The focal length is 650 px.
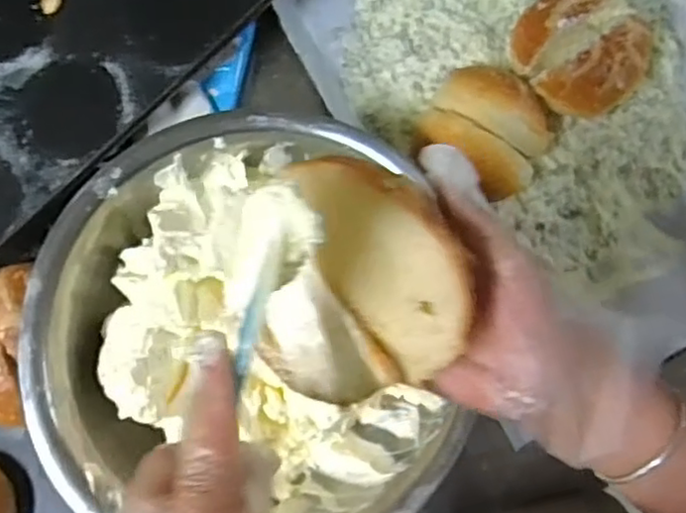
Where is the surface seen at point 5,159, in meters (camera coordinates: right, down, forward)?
(-0.335, -0.096, 0.677)

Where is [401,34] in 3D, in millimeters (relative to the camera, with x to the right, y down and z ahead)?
(61, -227, 662)

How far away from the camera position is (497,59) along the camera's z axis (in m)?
0.641

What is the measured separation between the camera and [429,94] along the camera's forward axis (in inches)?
25.56

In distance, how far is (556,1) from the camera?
58.5 centimetres

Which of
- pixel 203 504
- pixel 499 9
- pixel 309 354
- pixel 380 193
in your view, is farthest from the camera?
pixel 499 9

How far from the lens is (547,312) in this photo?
31.5 cm

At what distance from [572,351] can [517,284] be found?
4.4 cm

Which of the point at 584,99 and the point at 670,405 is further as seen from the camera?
the point at 584,99

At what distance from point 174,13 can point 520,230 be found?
421mm

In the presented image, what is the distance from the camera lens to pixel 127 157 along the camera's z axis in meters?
0.567

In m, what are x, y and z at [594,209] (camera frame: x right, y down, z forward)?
(0.251, -0.047, 0.633)

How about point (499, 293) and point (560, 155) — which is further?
point (560, 155)

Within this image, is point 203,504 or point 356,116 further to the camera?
point 356,116

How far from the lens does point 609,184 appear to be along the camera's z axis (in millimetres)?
631

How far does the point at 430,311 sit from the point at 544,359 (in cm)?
6.4

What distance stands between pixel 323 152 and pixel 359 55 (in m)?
0.164

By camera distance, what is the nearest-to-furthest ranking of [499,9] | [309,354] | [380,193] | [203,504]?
1. [203,504]
2. [380,193]
3. [309,354]
4. [499,9]

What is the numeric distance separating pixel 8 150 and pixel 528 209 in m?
0.523

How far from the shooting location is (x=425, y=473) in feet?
1.709

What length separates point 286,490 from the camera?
59.9 centimetres

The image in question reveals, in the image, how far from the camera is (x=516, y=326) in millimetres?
315

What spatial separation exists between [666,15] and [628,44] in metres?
0.150
